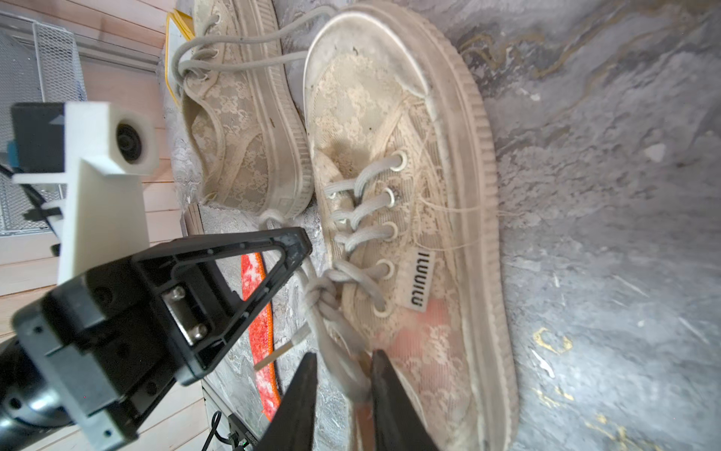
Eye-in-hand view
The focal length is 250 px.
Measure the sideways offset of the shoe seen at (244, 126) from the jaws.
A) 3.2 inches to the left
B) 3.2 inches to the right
A
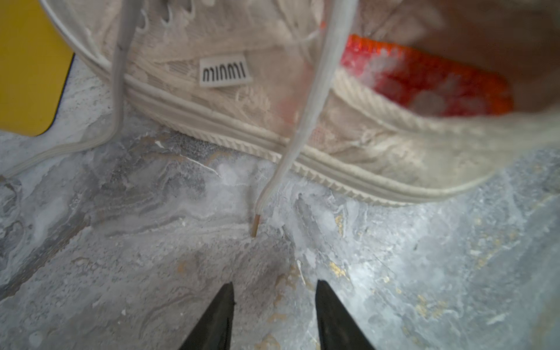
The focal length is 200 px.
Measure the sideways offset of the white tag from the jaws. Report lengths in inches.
0.7 inches to the left.
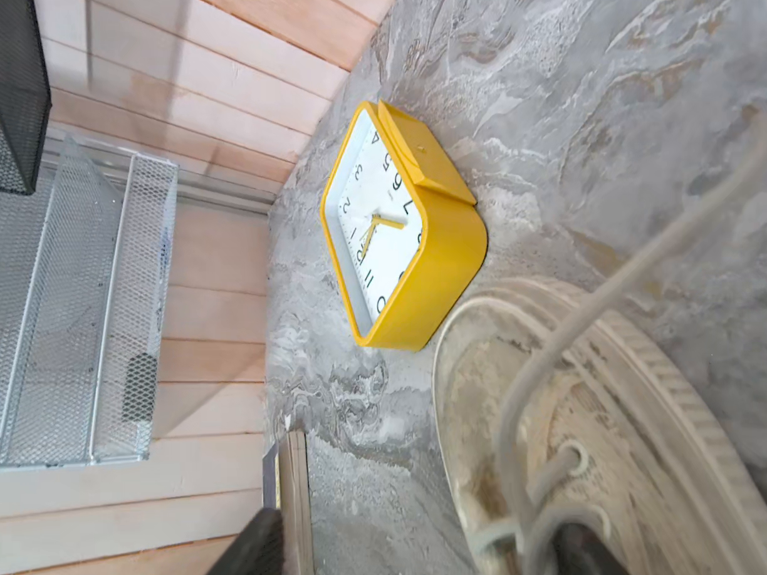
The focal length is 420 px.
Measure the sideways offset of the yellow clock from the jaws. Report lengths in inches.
0.4 inches to the left.
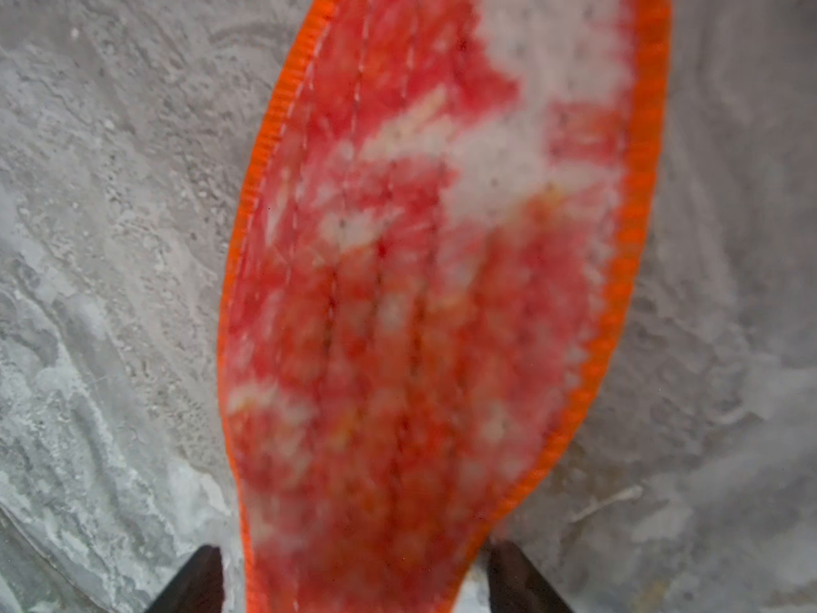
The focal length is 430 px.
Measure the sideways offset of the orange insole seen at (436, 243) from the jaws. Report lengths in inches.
0.5 inches to the right.
